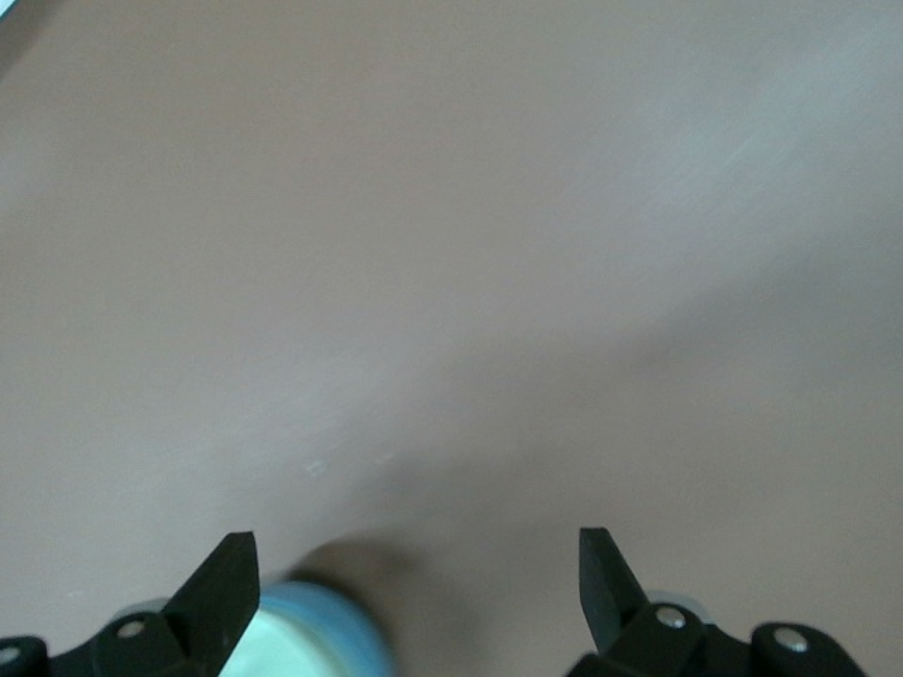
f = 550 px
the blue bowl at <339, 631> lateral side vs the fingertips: left
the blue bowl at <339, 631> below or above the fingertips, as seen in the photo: below
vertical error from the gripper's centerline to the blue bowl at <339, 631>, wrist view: 11.9 cm down
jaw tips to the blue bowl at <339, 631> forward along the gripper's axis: 12.9 cm
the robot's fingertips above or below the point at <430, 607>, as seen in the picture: above
